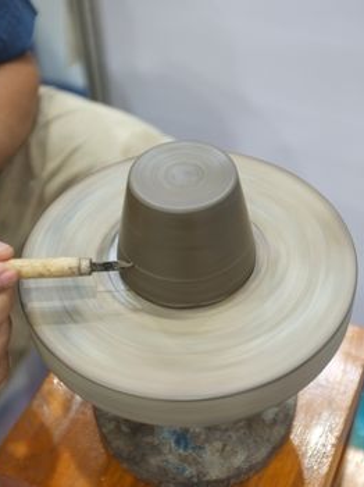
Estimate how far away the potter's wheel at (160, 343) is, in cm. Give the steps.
Edge pixels: (20, 288), (356, 288)
Physical size: about 31.6 cm
Apparent size = 356 - 20 = 336 px
Focal length: about 710 px
Depth = focal length * physical size / apparent size = 710 * 31.6 / 336 = 66.8 cm
